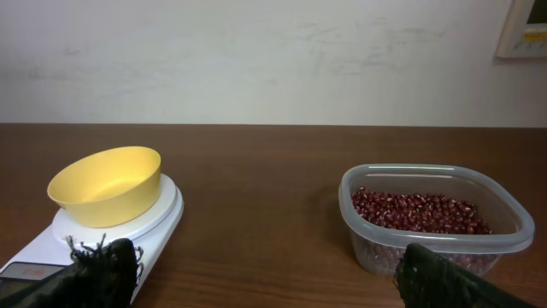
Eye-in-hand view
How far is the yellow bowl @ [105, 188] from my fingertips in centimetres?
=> It measures 34.6 centimetres.
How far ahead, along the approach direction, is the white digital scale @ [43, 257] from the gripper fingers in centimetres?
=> 14.7 centimetres forward.
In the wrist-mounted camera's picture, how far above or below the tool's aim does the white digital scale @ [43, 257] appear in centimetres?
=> Offset is 15.2 centimetres down.
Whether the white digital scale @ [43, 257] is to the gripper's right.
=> No
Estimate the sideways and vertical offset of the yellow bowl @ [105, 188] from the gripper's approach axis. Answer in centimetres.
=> The gripper should go 22.0 centimetres left and 12.2 centimetres down.
